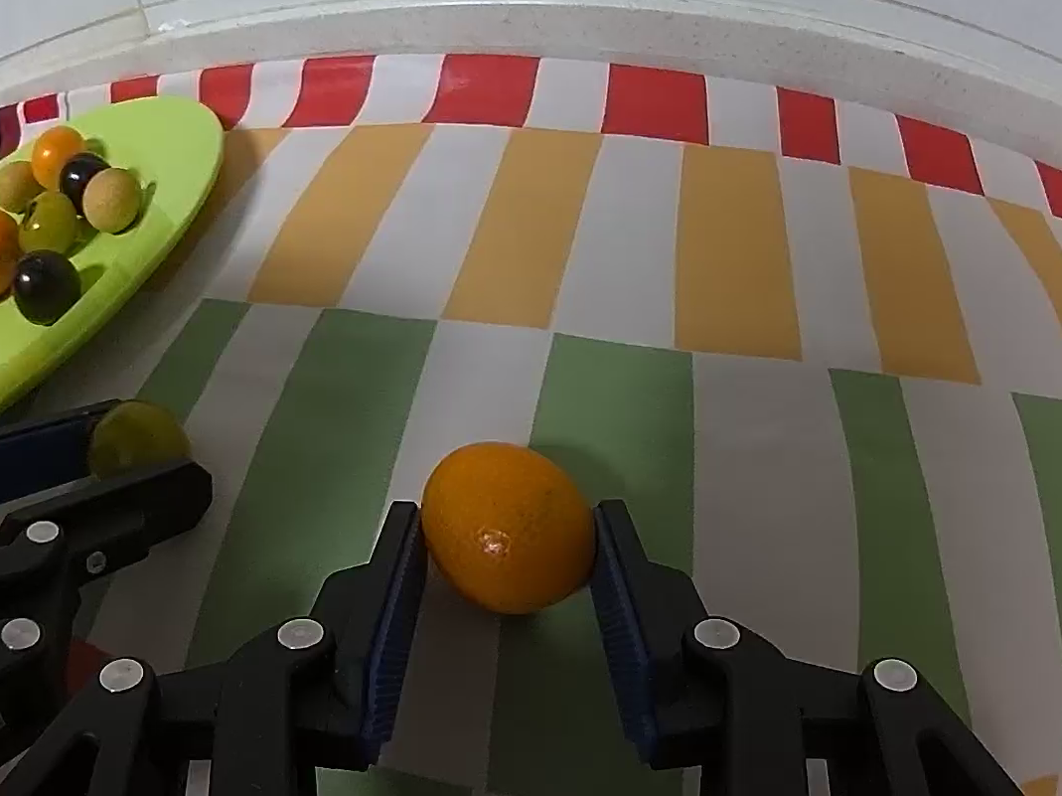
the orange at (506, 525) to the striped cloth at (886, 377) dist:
12.1 cm
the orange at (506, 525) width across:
2.9 cm
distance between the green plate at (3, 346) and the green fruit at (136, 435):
11.5 cm
